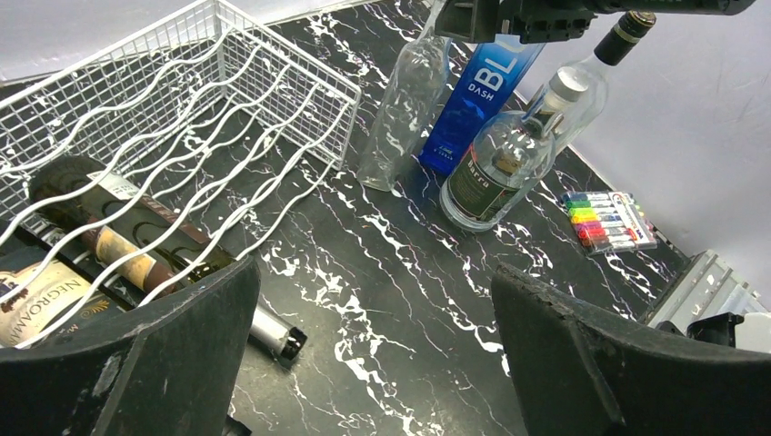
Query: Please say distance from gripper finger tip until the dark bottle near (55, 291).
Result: 304 mm.
